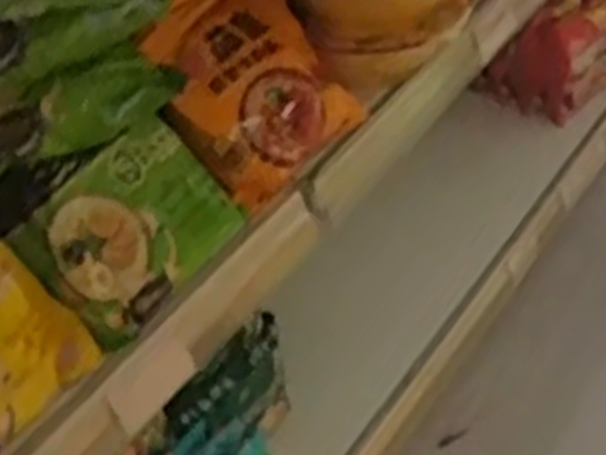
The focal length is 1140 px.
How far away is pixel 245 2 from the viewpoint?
2.852 ft

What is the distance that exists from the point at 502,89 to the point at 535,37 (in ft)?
0.300

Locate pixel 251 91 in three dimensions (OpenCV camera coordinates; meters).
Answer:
(-0.037, -0.097, 0.814)

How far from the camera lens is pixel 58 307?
0.709 meters

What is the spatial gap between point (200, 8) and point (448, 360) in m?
0.709

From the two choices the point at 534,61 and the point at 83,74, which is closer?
the point at 83,74

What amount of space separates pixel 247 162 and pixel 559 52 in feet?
2.934

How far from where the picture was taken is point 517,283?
143.8 centimetres

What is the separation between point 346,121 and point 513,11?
0.289 m

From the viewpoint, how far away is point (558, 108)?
1.623 m

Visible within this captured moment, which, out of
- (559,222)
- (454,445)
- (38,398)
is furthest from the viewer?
(559,222)

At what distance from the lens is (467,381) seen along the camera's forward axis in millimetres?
1391

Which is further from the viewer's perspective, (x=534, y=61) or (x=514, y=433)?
(x=534, y=61)

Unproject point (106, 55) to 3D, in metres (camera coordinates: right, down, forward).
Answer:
(-0.123, -0.107, 0.710)

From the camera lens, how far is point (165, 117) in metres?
0.801

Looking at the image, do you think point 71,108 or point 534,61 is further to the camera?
point 534,61

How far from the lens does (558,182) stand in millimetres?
1585

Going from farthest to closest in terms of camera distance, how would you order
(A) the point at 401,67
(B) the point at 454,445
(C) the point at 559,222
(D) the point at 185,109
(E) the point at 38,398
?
(C) the point at 559,222, (B) the point at 454,445, (A) the point at 401,67, (D) the point at 185,109, (E) the point at 38,398

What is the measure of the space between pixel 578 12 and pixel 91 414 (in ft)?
3.711

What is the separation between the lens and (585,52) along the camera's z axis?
162.4 centimetres

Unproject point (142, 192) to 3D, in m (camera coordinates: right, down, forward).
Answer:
(-0.105, -0.023, 0.747)

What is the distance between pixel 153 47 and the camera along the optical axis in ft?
2.570

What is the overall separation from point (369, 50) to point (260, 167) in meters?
0.147
